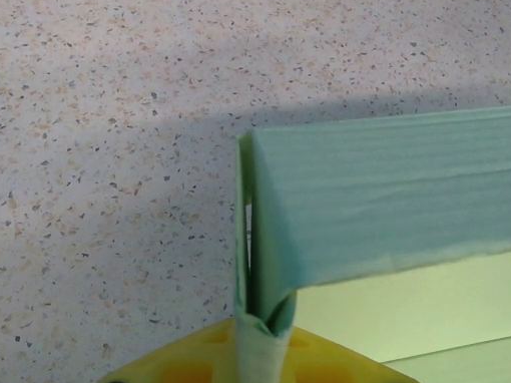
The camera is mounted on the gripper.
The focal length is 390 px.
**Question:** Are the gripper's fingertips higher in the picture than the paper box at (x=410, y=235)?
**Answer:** no

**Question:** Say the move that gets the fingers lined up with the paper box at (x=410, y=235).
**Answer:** 2.1 centimeters right, 4.4 centimeters up

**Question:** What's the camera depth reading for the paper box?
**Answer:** 5.3 centimeters

